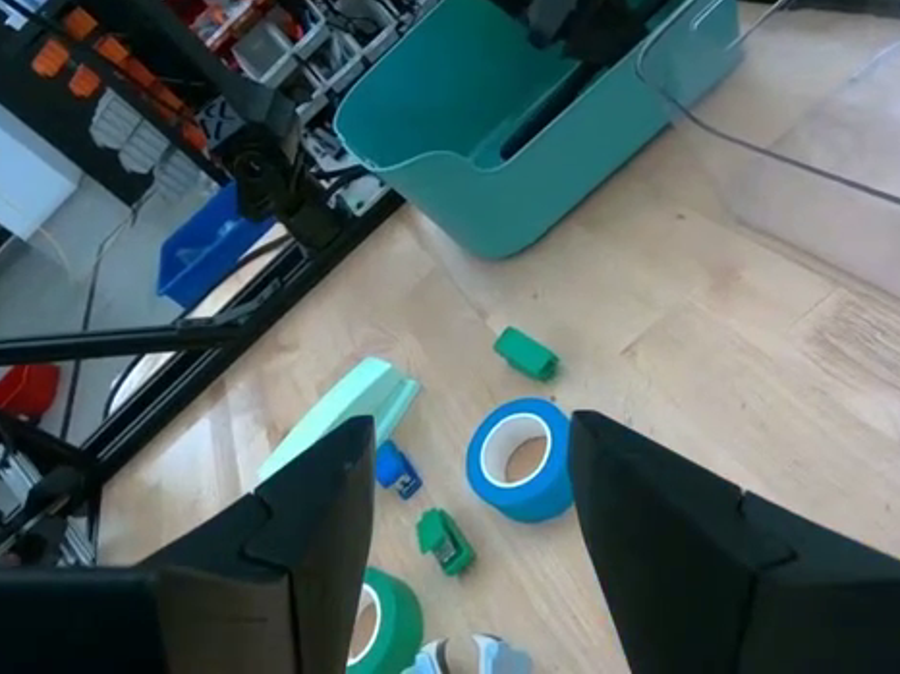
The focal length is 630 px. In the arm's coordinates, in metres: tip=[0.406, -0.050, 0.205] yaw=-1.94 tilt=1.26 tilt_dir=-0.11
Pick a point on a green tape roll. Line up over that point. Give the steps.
Green tape roll: pixel (381, 622)
Where the gripper would land: below the picture
Error right in the picture ≈ -0.169 m
Error up in the picture ≈ 0.063 m
Picture right, in the arm's axes = (cos(yaw), sin(yaw)) = (cos(-1.94), sin(-1.94)) = (-0.361, -0.933)
Picture up, in the arm's axes = (-sin(yaw), cos(yaw)) = (0.933, -0.361)
Move = error right * picture right + error up * picture up = -0.169 * (-0.361, -0.933) + 0.063 * (0.933, -0.361) = (0.120, 0.135) m
New position = tip + move = (0.406, -0.050) + (0.120, 0.135) = (0.526, 0.085) m
Length of the move = sqrt(0.120^2 + 0.135^2) = 0.181 m
Already lined up (within 0.02 m)? 0.181 >= 0.02, so no
